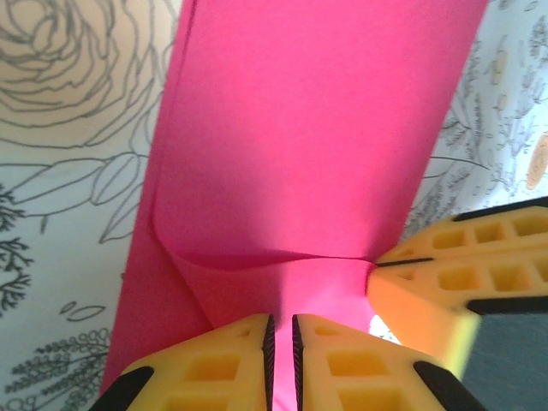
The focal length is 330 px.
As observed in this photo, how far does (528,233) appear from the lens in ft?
0.353

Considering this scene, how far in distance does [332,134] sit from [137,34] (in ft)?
0.173

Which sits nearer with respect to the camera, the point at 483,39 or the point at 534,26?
the point at 483,39

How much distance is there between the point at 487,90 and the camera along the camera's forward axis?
0.139 m

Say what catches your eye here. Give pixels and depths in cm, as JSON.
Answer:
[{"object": "paper", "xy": [317, 128], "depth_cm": 8.6}]

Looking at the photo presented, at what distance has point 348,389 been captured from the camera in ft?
0.186

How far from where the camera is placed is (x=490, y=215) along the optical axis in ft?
0.377

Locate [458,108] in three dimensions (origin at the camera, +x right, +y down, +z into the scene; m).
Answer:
(0.070, -0.038, 0.128)

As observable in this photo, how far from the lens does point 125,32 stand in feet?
0.177

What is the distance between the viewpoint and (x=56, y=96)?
0.051 metres

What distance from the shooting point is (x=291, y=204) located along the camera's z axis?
3.46 inches

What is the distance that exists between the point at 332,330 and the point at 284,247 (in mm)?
24

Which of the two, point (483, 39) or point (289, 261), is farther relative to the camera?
point (483, 39)

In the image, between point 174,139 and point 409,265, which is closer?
point 174,139

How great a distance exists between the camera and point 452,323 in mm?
86

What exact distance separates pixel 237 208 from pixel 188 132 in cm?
2.1

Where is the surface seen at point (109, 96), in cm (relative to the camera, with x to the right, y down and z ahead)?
(-2.8, -1.8, 5.5)

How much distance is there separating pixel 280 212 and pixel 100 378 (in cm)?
5.4
